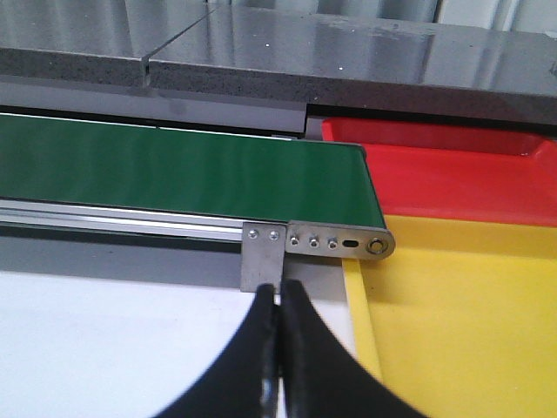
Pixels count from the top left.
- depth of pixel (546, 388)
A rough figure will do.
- 29 cm, roughly.
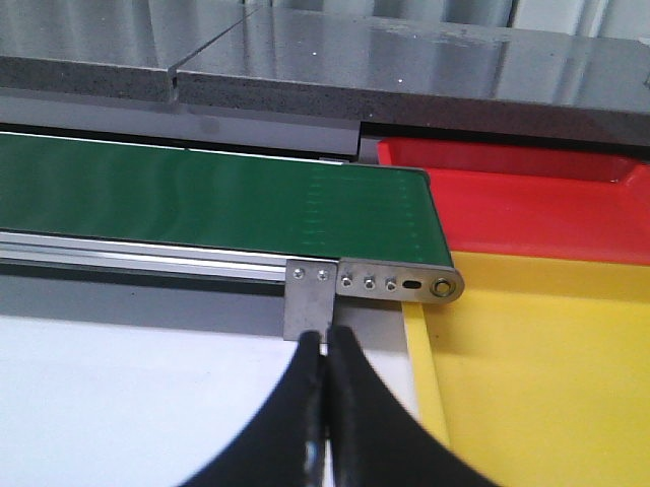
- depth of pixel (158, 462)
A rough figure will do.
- 27 cm, roughly.
